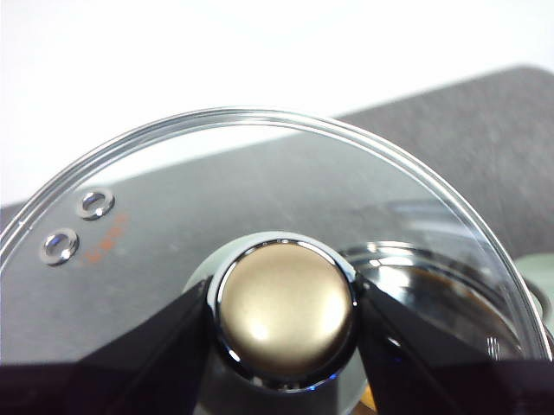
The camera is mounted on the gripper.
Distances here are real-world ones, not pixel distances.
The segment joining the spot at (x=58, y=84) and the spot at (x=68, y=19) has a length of 10 cm.
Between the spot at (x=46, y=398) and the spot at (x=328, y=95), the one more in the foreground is the spot at (x=46, y=398).
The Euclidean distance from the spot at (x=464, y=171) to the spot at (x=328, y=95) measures 30 cm.
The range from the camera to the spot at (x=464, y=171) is 68 cm.
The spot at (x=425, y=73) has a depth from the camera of 83 cm.
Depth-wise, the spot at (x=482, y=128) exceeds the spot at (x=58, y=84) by 14 cm.
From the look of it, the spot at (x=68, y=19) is 58 cm from the camera.
